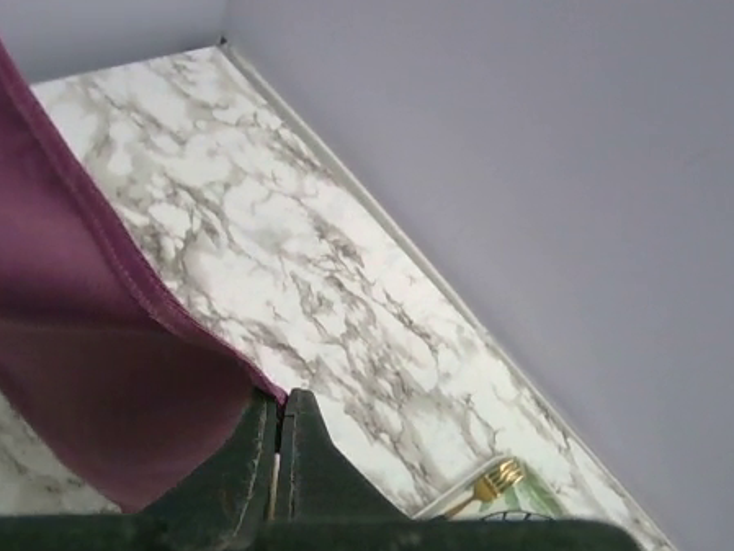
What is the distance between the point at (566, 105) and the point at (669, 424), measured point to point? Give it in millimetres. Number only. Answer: 356
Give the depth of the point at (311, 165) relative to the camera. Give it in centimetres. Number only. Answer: 90.7
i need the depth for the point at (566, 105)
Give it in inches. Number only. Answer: 26.4
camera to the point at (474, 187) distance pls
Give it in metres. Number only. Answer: 0.787
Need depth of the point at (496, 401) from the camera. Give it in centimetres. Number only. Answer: 77.8
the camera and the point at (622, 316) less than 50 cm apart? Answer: No.
